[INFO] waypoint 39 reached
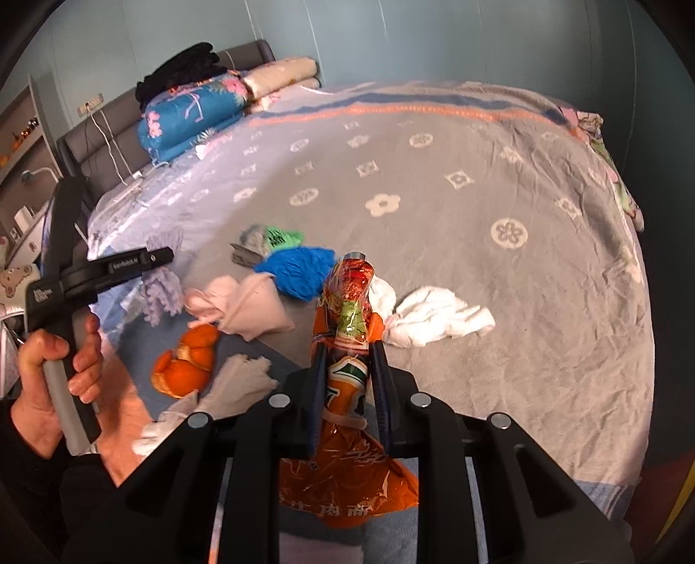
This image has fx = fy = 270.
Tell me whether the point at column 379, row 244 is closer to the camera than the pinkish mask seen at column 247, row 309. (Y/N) N
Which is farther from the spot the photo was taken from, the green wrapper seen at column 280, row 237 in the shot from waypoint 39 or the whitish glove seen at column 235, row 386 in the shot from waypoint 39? green wrapper
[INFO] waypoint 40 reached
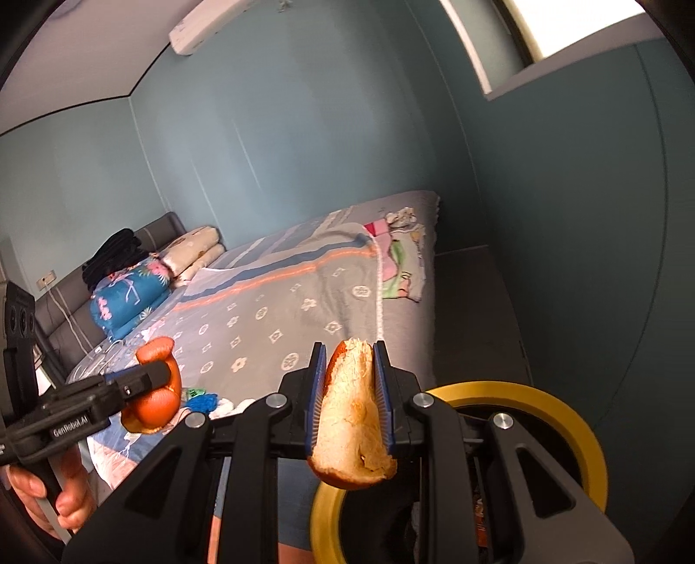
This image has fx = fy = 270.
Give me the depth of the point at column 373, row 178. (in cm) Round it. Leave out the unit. 160
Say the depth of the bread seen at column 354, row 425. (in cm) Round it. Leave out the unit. 9
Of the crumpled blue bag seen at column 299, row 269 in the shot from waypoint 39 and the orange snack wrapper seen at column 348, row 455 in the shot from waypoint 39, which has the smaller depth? orange snack wrapper
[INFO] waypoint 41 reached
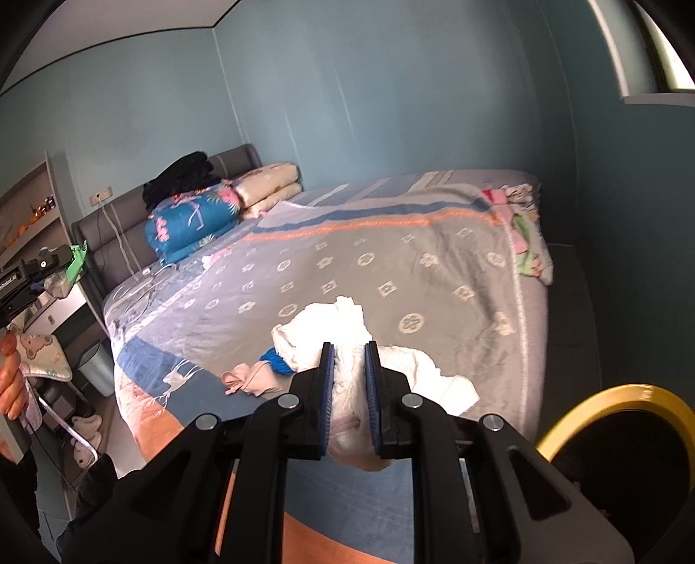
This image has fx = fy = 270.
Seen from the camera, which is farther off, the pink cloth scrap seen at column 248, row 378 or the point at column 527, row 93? point at column 527, row 93
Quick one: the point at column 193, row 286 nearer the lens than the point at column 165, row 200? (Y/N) Y
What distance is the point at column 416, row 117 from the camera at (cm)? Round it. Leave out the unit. 140
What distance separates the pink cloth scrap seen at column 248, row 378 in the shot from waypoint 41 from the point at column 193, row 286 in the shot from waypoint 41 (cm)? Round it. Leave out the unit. 74
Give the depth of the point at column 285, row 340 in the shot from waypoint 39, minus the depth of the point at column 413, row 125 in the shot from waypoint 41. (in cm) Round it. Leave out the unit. -123
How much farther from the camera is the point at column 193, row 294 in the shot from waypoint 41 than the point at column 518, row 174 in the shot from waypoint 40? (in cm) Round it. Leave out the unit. 30
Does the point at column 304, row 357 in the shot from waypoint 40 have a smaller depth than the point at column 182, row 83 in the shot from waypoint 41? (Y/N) Y
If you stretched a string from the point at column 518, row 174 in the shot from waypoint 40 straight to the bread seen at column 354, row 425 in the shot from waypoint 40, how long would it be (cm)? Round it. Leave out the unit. 74
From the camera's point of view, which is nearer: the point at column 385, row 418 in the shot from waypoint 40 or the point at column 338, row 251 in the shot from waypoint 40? point at column 385, row 418 in the shot from waypoint 40
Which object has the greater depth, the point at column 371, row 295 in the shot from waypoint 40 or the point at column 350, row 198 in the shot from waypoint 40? point at column 350, row 198 in the shot from waypoint 40
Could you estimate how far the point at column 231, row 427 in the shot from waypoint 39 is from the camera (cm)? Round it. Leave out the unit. 7
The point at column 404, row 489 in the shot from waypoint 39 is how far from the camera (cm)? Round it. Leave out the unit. 9
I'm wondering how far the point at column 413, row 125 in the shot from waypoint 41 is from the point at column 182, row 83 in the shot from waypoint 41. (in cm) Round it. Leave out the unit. 218
